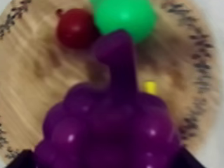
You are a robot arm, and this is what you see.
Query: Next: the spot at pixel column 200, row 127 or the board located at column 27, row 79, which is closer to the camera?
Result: The spot at pixel column 200, row 127.
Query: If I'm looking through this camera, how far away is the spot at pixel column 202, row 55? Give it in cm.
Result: About 29.6 cm.
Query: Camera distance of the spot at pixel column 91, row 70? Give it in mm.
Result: About 326 mm.
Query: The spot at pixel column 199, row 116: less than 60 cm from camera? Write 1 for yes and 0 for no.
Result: 1
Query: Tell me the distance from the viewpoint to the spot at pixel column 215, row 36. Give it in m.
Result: About 0.304 m.
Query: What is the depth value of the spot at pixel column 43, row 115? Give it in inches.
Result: About 13.0 in.
